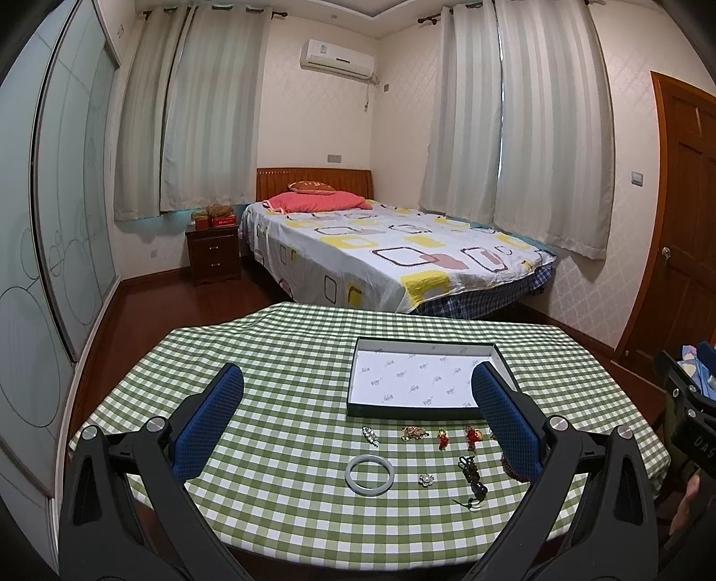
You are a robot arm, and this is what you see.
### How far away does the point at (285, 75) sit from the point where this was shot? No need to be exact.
2.2 metres.

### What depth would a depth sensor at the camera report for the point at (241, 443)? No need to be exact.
0.4 metres.

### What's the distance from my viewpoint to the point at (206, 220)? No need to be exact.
2.1 metres.

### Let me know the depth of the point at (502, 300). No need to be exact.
1.3 metres.

